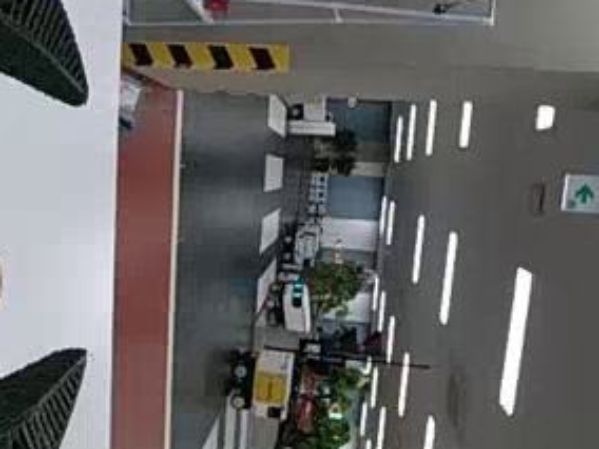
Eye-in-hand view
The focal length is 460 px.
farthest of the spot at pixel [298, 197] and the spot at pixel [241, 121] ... the spot at pixel [298, 197]
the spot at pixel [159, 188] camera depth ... 9 ft
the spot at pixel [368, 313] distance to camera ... 42 ft
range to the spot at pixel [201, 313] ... 13 ft
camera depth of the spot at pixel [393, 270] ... 36 ft
